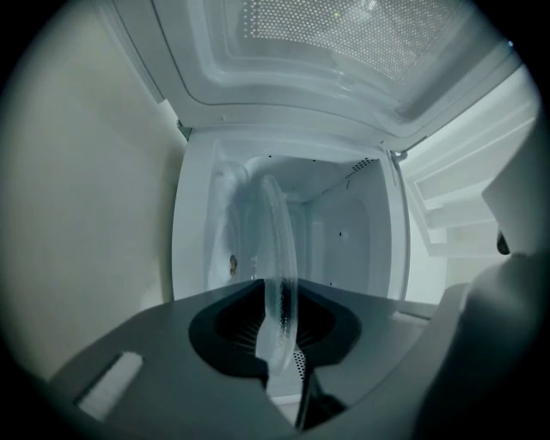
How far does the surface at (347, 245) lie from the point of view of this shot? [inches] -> approx. 7.9 in
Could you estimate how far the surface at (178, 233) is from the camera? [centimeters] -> approx. 8.8 cm
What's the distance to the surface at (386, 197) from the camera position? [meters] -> approx. 0.112 m
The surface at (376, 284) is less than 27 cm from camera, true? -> yes
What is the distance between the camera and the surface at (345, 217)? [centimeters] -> approx. 20.3 cm
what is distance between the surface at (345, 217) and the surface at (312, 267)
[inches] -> approx. 7.0 in
